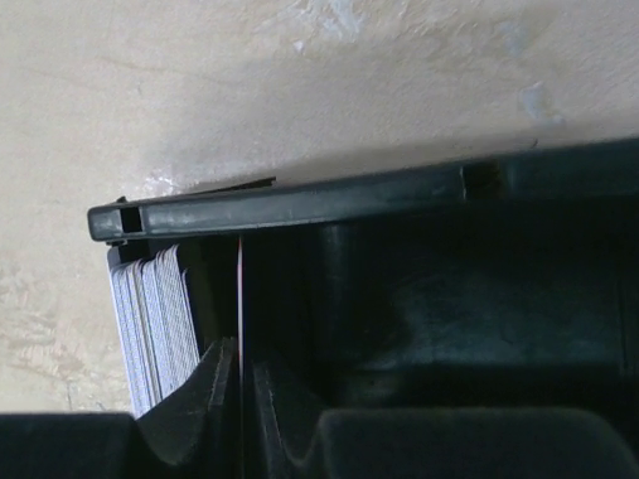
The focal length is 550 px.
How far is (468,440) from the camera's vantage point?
0.035 metres

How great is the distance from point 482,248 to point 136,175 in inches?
5.86

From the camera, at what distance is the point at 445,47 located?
18.1 centimetres

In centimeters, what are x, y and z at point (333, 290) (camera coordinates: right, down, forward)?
(0.4, 1.8, 19.9)

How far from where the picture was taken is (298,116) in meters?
0.204

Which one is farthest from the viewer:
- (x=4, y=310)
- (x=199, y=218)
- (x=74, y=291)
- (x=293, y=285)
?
(x=4, y=310)

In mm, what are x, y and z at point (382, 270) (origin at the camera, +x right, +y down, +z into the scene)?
(21, 10, 192)

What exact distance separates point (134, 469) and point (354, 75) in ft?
0.572

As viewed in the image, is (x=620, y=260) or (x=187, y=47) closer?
(x=620, y=260)

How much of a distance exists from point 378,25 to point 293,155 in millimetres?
55

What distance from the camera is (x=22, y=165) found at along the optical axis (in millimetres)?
265

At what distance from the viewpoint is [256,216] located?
138 mm

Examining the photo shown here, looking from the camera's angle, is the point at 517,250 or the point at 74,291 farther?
the point at 74,291

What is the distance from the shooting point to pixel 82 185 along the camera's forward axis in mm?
251

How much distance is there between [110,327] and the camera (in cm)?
26.1

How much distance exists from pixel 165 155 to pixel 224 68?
46 millimetres

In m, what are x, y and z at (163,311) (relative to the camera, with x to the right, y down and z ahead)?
(-0.050, 0.023, 0.172)

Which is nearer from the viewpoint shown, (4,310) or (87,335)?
(87,335)

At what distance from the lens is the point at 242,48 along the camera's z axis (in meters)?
0.207

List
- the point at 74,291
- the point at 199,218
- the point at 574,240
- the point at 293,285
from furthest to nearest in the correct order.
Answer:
the point at 74,291, the point at 293,285, the point at 574,240, the point at 199,218

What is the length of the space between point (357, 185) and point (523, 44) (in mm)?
84

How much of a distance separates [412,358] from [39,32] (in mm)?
222

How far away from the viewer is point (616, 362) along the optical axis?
0.553 ft
